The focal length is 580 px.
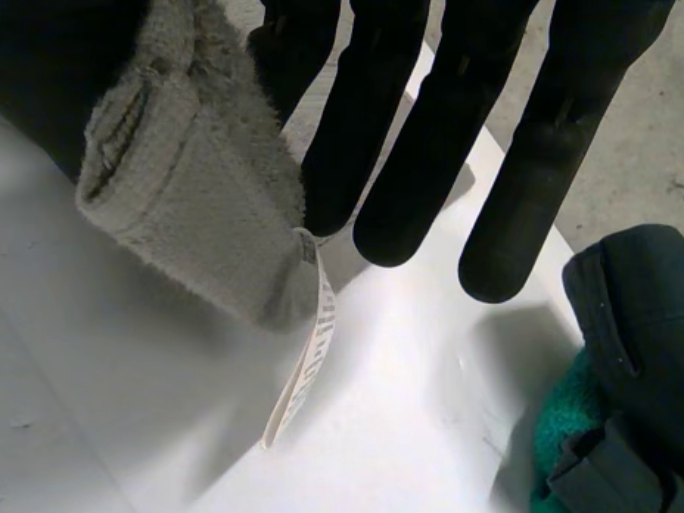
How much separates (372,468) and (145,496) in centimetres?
8.4

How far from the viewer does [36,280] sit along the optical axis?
0.135 m

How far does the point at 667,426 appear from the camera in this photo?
8.58 inches

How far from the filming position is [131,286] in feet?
0.506

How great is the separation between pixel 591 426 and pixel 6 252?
0.223 metres

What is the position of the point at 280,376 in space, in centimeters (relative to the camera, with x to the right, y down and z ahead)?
(-1.9, 3.7, 17.8)

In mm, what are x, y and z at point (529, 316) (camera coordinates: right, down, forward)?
(117, 38, 368)

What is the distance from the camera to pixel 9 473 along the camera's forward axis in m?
0.111

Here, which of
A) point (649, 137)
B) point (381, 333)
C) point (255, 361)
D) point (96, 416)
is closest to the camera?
point (96, 416)

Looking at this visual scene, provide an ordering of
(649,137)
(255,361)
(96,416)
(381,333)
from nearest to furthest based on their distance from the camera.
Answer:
(96,416)
(255,361)
(381,333)
(649,137)

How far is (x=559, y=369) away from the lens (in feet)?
1.161

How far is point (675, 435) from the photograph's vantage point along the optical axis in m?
0.216

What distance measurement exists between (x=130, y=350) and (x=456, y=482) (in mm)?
138

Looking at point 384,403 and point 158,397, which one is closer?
point 158,397

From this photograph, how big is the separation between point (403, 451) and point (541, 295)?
0.772ft

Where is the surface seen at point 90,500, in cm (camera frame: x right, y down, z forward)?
(-5.4, 5.3, 12.0)

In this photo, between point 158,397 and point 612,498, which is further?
point 612,498

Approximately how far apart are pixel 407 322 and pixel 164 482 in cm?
14.3

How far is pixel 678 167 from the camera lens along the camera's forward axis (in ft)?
1.790

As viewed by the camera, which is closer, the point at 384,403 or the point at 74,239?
the point at 74,239

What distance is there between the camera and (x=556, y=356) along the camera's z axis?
36.1 centimetres

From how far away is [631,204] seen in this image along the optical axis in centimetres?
56.9

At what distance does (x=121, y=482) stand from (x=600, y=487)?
0.165 metres
